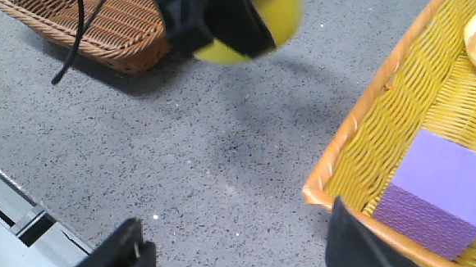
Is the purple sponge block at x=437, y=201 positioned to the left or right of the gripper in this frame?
Right.
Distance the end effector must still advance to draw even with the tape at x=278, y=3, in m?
0.22 metres.
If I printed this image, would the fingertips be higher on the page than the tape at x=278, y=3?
No.
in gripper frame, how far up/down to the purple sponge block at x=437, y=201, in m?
0.06 metres down.
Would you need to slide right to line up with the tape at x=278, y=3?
Yes.
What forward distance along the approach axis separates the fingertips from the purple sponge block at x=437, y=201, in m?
0.13 metres.
